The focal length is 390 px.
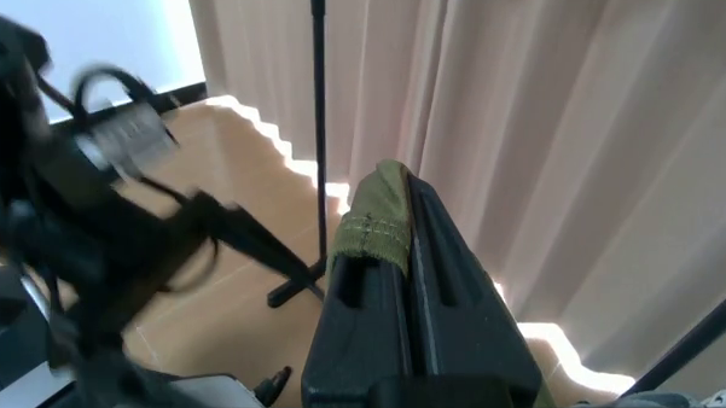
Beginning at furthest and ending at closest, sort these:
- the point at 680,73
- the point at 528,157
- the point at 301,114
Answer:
1. the point at 301,114
2. the point at 528,157
3. the point at 680,73

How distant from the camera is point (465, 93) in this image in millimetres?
789

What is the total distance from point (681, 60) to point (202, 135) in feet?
4.571

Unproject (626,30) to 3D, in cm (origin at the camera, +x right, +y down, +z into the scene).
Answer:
(39.0, -25.7, 56.8)

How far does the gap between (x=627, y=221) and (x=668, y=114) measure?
0.709 ft

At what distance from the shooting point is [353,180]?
1.139 metres

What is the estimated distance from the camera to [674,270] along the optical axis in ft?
2.291

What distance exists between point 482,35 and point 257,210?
0.787 metres

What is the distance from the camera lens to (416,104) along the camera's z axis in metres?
0.870

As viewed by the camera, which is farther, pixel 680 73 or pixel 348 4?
pixel 348 4

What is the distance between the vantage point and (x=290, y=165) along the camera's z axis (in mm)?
1329

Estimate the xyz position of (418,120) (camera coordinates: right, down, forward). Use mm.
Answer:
(126, -189, 881)

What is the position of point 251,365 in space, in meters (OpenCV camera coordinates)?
(-0.247, 0.360, 0.874)

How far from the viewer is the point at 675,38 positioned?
0.530m

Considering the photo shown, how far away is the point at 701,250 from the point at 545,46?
0.437 metres

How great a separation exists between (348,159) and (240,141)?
0.521 m

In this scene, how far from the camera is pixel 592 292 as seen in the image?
32.95 inches

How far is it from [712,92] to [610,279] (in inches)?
15.80

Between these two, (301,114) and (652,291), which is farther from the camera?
(301,114)

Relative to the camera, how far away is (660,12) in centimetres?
52.9

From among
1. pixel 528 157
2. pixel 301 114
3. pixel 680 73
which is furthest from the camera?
pixel 301 114

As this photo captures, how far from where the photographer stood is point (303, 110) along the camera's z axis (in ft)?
3.749

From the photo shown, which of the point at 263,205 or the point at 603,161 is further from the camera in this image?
the point at 263,205
